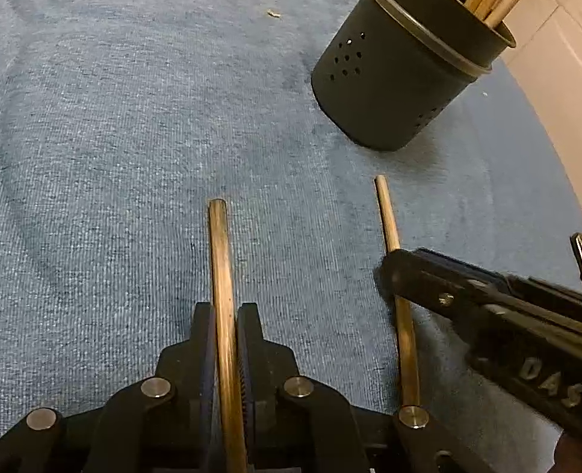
Between the blue cloth near column 48, row 179 and the dark perforated holder near column 397, row 83, the distance is 6.5 in.
From the lens, the dark perforated holder near column 397, row 83 is about 6.6 in away.
The point at column 391, row 15 lies at a distance from the point at column 80, row 273 of about 6.7 in.
The blue cloth near column 48, row 179 sits 4.7 in from the camera.
In this image, the depth of the point at column 89, row 185 is roughly 5.0 in.
